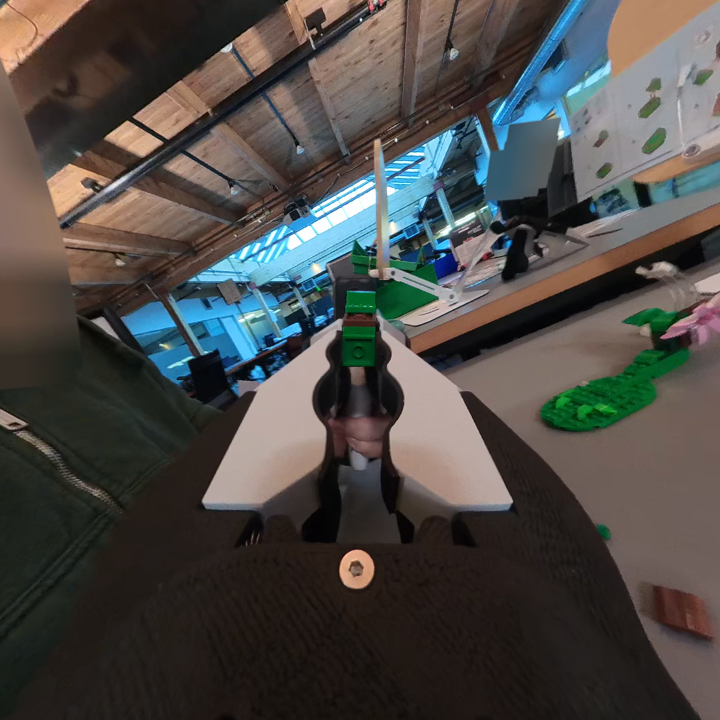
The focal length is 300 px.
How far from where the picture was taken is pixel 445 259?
1645 mm

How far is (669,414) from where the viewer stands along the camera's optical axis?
0.771 ft

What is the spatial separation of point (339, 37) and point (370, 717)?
4020mm

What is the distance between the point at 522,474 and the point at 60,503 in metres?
0.242

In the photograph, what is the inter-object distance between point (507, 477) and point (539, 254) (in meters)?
0.802

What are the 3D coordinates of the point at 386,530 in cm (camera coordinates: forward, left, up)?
(25.7, -2.2, -14.5)

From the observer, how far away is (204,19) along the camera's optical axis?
1601mm

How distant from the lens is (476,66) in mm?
4799

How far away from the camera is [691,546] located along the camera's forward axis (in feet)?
0.507

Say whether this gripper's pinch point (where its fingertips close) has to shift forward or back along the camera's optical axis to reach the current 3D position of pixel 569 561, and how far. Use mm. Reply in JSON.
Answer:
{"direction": "back", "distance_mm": 99}

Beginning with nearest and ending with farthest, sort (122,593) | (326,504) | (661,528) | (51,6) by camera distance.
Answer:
1. (122,593)
2. (661,528)
3. (326,504)
4. (51,6)

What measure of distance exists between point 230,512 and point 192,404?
385 mm

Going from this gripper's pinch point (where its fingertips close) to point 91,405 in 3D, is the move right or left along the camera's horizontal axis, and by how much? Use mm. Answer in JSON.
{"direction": "left", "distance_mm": 214}

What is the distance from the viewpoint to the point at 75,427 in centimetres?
21.7

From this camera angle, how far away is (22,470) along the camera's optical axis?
0.175 metres

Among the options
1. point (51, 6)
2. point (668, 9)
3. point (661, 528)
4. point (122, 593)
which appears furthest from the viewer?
point (51, 6)

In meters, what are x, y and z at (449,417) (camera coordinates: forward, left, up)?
(0.085, -0.025, -0.016)

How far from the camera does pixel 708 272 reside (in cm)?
42.2

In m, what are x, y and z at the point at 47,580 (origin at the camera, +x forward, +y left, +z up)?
(0.147, 0.152, -0.107)

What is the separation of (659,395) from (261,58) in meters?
4.355

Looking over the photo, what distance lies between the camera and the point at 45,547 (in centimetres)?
15.5

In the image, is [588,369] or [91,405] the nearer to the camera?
[91,405]

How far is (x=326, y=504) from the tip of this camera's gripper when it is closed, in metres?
0.226

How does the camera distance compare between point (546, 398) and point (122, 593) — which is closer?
point (122, 593)

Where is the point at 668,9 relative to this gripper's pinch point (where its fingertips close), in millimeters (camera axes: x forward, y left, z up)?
(184, -345, 378)

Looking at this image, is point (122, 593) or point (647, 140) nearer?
point (122, 593)

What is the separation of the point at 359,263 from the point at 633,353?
28.27 inches
